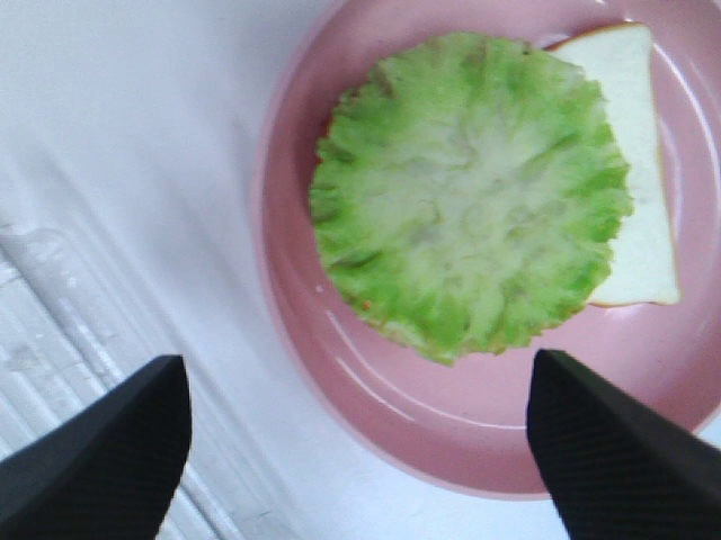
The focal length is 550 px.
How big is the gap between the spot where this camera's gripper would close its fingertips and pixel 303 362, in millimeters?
82

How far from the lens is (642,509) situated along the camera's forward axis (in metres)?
0.079

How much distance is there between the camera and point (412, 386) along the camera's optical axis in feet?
0.749

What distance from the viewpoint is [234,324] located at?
0.222 meters

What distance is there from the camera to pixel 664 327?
9.51 inches

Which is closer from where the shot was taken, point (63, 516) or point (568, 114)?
point (63, 516)

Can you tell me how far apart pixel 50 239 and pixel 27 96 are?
52mm

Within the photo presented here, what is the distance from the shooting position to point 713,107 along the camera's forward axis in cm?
21.9

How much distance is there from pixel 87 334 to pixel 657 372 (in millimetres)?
233

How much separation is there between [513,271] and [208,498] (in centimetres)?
15.3

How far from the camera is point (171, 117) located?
0.682 feet

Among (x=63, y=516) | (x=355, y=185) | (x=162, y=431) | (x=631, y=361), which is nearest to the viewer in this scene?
(x=63, y=516)

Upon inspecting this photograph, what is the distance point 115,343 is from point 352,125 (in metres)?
0.124

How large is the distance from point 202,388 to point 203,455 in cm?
2.8

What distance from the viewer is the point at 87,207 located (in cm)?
20.8

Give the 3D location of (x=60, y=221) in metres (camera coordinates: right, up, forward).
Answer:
(-0.110, 0.009, 0.207)

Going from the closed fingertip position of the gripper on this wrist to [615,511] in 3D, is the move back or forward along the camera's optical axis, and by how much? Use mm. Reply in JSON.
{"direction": "back", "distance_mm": 34}

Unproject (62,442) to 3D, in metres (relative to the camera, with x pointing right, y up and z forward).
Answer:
(-0.044, -0.029, 0.083)

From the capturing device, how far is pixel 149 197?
8.30 inches

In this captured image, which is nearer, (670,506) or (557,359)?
(670,506)

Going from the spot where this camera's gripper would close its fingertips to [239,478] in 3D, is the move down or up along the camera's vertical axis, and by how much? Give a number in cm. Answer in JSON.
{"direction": "down", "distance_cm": 6.4}

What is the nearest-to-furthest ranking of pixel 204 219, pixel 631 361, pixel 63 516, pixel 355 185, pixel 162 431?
pixel 63 516, pixel 162 431, pixel 355 185, pixel 204 219, pixel 631 361

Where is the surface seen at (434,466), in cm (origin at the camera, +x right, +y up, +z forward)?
(2.9, -8.4, 21.3)

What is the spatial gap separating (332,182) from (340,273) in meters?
0.032

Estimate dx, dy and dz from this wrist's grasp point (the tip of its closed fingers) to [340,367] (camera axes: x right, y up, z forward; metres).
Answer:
(-0.007, -0.016, 0.095)

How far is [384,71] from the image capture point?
0.190 metres

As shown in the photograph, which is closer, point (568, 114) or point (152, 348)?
point (568, 114)
